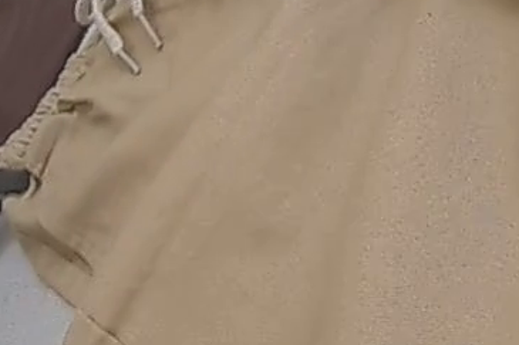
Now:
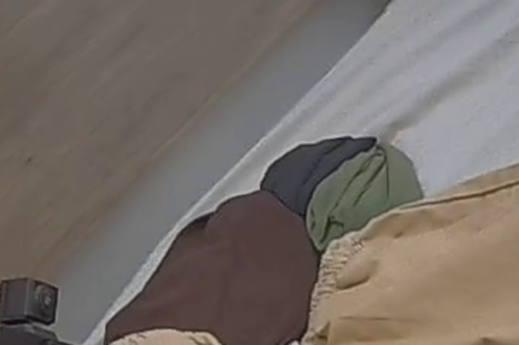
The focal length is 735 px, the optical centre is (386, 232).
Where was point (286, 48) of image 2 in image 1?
out of view
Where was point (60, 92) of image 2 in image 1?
out of view
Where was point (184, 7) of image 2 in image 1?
out of view
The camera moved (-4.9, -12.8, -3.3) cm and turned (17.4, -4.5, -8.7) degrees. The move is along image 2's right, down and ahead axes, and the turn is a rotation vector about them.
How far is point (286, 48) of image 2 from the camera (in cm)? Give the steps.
Match in image 1: out of view, so can't triangulate
Estimated depth ~ 124.2 cm
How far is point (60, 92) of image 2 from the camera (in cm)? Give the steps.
Match in image 1: out of view, so can't triangulate
Estimated depth ~ 103.7 cm
